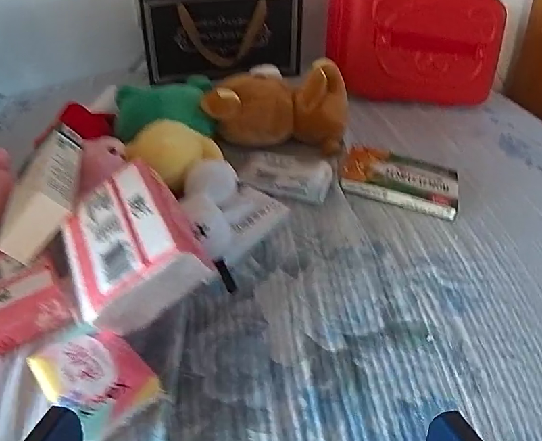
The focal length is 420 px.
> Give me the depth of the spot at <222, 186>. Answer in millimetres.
402 millimetres
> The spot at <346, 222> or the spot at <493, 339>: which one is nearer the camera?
the spot at <493, 339>
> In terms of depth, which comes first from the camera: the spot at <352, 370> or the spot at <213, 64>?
the spot at <352, 370>
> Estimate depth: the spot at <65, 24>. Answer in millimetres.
724 millimetres
